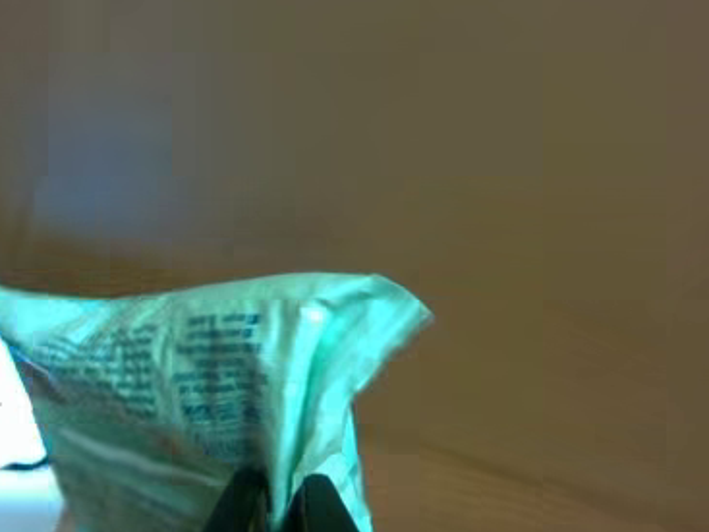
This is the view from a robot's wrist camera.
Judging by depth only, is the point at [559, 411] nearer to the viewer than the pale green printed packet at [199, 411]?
Nope
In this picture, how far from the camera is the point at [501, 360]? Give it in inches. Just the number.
17.9
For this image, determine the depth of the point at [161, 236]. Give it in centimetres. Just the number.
37.7
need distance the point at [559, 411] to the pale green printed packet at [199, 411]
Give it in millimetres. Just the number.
449
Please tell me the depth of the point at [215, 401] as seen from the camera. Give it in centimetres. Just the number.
9.1
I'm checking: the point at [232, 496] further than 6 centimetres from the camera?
Yep
